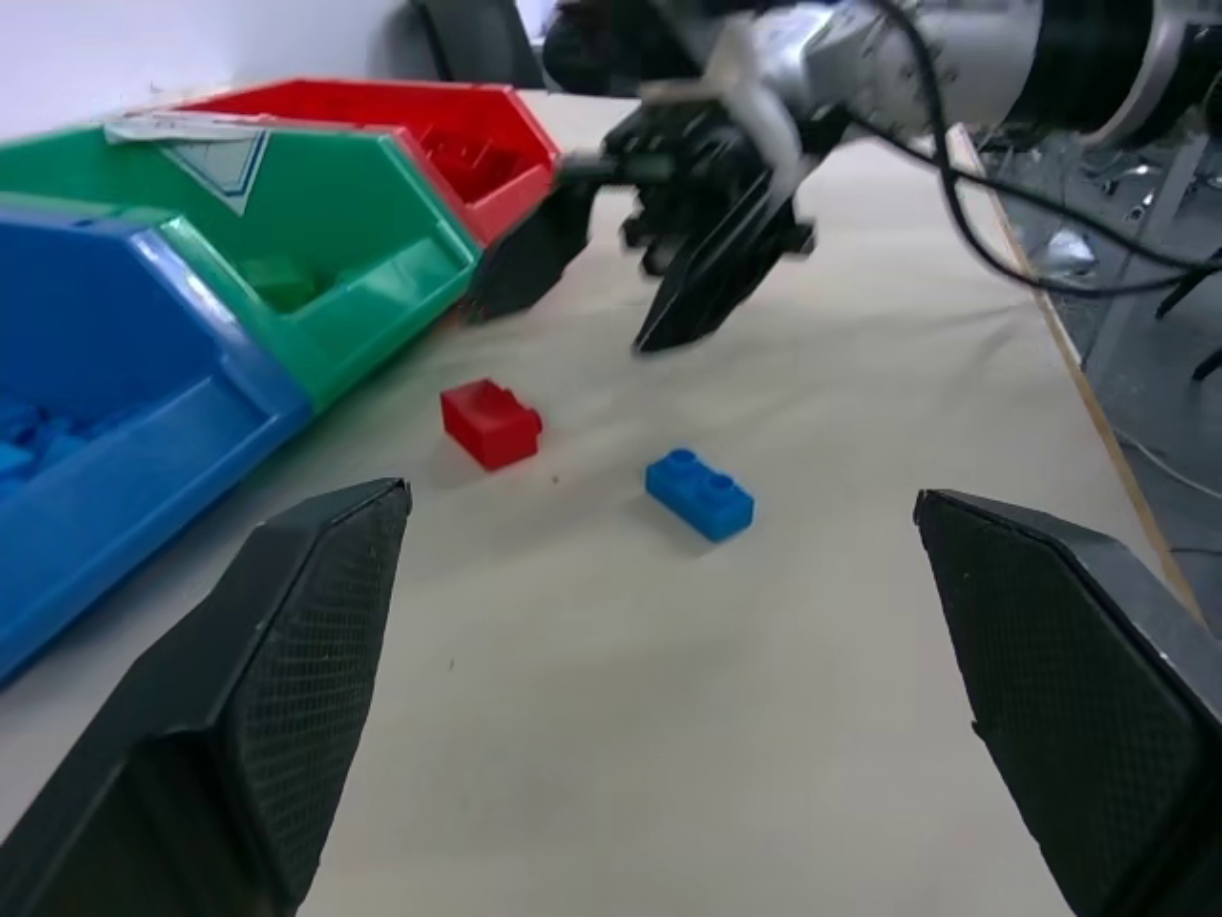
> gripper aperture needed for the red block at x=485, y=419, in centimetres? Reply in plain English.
2.3 centimetres, roughly.
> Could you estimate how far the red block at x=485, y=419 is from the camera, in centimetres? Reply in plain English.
23.6 centimetres.
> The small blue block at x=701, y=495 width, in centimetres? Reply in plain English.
Something like 1.7 centimetres.
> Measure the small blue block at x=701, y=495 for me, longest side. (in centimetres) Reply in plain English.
Probably 3.2 centimetres.
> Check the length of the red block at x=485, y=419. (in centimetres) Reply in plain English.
3.4 centimetres or so.
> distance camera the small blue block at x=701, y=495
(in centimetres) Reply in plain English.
The camera is 21.1 centimetres from the small blue block at x=701, y=495.
